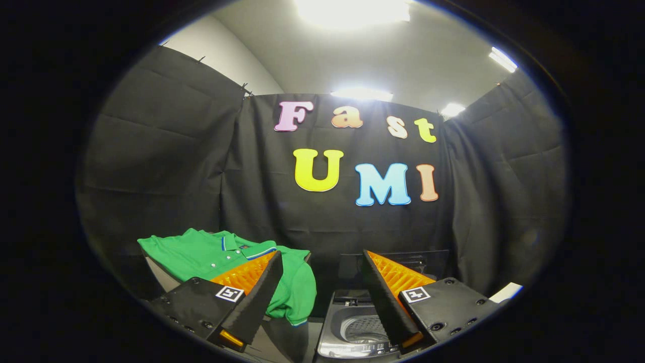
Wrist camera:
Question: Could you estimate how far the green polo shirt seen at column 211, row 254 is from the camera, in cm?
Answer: It's 27.8 cm away.

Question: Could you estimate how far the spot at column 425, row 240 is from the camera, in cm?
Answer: It's 93.4 cm away.

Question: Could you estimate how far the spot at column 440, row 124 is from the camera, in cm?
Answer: It's 113.2 cm away.

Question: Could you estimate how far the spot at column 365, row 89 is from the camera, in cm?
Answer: It's 227.3 cm away.

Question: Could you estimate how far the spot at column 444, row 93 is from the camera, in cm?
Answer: It's 182.7 cm away.

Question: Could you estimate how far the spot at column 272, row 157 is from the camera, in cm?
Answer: It's 101.5 cm away.

